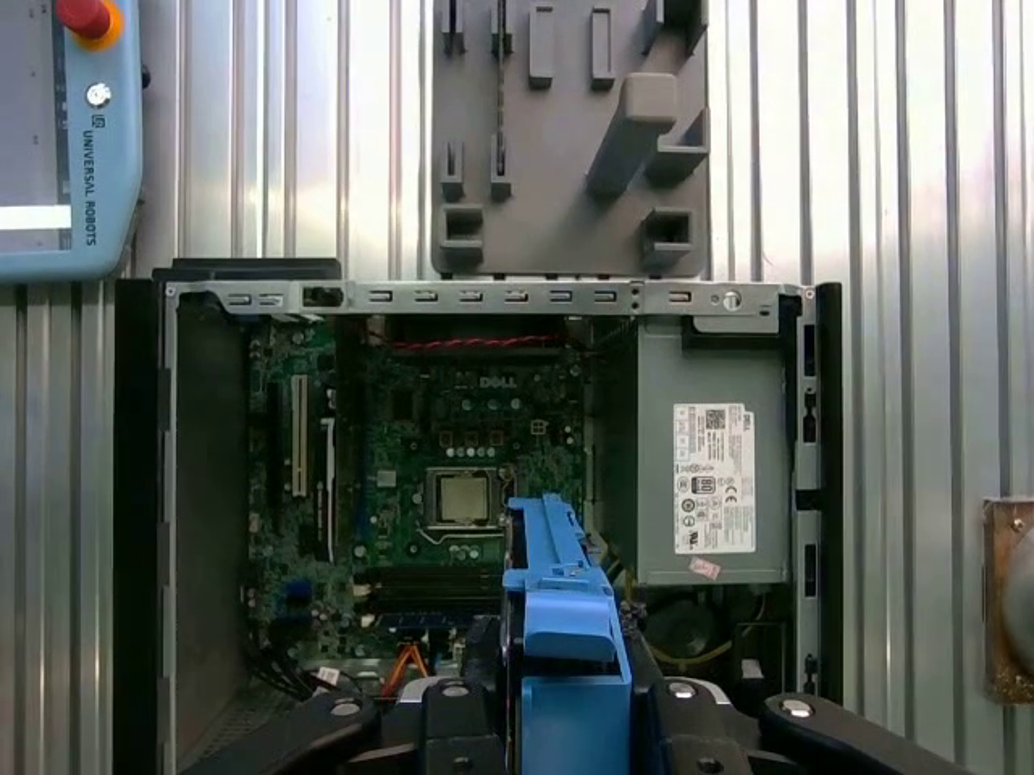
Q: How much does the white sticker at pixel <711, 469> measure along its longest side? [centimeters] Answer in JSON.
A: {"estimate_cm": 7.8}
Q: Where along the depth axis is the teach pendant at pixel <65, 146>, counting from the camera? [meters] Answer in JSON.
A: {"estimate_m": 0.439}
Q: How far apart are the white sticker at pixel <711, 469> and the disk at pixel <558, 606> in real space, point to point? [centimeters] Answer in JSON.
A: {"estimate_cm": 21.8}
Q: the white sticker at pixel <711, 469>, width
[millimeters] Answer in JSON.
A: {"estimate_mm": 42}
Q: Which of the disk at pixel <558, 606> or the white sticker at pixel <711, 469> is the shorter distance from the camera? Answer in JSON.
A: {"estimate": "disk"}
